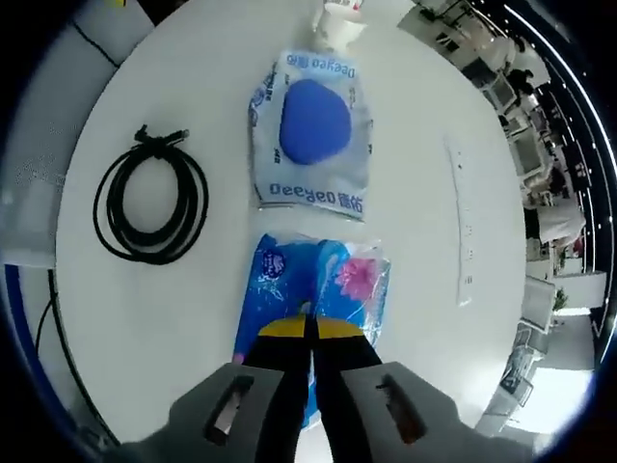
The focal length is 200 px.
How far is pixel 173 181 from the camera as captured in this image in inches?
5.86

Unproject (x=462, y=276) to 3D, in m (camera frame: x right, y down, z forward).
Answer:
(0.239, 0.077, 0.253)

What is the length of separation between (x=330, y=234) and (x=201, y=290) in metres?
0.13

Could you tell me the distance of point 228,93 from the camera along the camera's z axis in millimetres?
174

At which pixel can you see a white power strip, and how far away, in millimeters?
(466, 231), 267 millimeters

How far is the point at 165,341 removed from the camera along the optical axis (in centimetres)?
12.7

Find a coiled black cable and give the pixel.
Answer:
[151, 204]

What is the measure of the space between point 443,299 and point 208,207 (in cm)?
31.0

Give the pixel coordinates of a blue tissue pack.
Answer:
[318, 285]

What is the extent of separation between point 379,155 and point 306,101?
10.5 centimetres

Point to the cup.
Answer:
(339, 24)

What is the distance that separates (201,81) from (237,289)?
230mm

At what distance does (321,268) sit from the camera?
0.12 metres

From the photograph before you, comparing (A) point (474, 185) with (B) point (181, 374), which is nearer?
(B) point (181, 374)

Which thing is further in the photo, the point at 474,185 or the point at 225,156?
the point at 474,185

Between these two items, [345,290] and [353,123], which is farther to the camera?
[353,123]

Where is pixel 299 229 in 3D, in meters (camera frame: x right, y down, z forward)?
(-0.011, 0.001, 0.181)

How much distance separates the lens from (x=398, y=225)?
8.56 inches

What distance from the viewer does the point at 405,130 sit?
0.25m

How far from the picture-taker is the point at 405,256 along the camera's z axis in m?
0.22

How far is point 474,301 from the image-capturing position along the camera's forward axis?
0.866 ft
